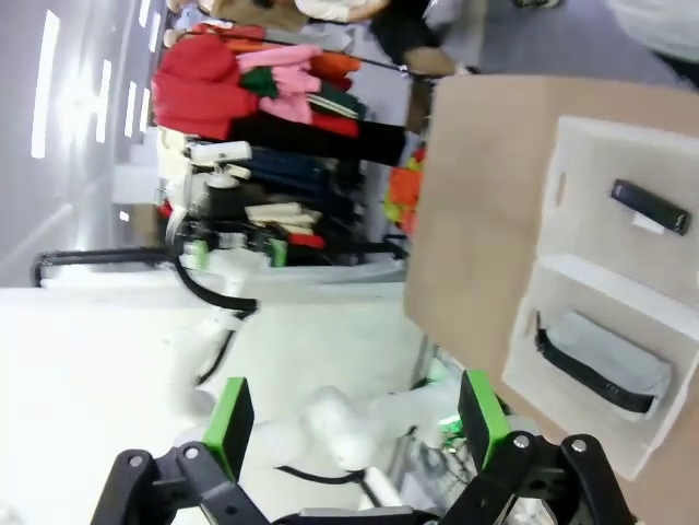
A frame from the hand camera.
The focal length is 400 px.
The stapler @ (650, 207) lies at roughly 0.40 m from the camera.
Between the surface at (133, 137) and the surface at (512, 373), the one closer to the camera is the surface at (512, 373).
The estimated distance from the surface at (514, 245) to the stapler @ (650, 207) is 0.28 m.
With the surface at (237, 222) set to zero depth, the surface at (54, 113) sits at 1.80 m.
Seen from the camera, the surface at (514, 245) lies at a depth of 0.67 m.
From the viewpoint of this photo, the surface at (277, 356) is 1.90 m away.
